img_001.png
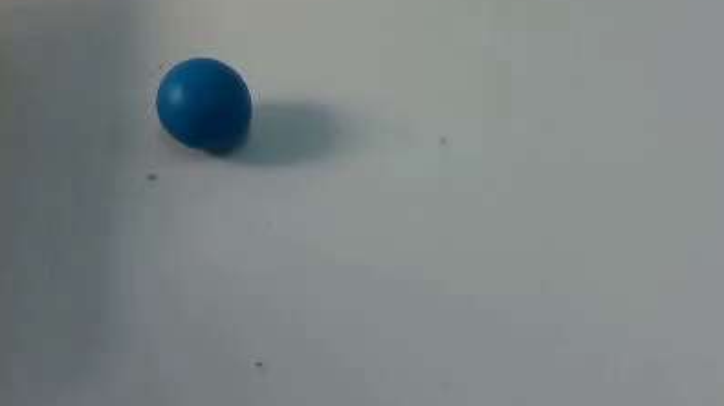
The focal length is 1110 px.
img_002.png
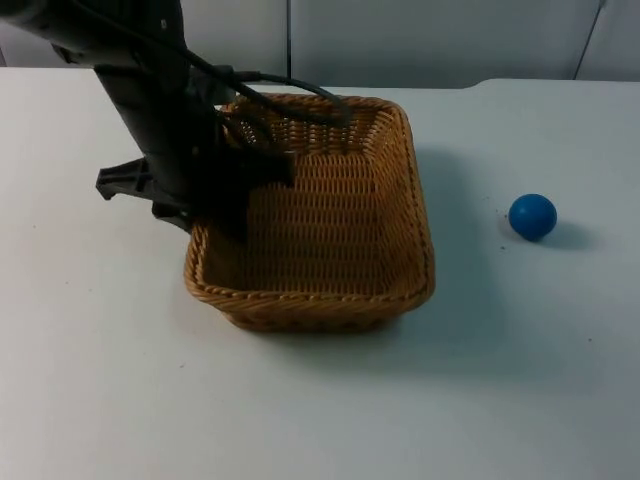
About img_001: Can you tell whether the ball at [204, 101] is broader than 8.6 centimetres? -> No.
